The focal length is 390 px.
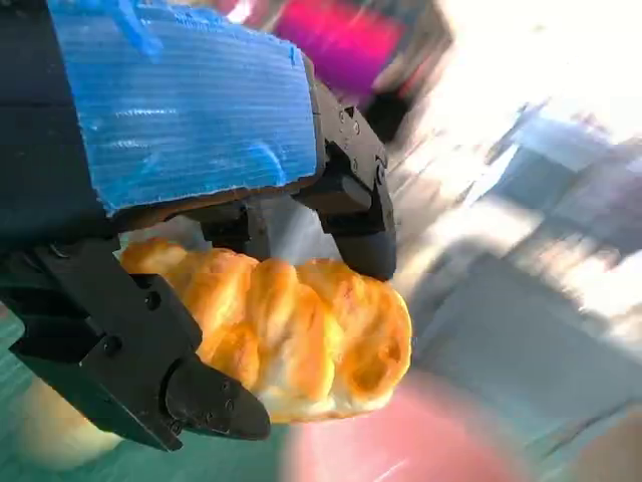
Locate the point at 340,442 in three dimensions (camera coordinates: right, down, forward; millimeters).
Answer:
(15, 147, 289)

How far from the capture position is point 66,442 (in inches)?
9.46

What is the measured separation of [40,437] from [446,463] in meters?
0.279

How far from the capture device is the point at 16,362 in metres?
0.277

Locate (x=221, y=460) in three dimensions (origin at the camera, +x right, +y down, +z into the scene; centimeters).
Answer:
(-7.1, 15.7, 28.3)

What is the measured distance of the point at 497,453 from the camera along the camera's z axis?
0.287m

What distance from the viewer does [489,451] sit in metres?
0.289

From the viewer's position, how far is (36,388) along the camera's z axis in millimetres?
260

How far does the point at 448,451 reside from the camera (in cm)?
29.8

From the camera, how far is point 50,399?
252 mm

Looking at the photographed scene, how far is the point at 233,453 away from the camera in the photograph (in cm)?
29.3

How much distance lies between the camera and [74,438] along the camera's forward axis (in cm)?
24.2

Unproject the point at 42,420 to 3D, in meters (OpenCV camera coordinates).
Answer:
(-0.174, 0.111, 0.245)
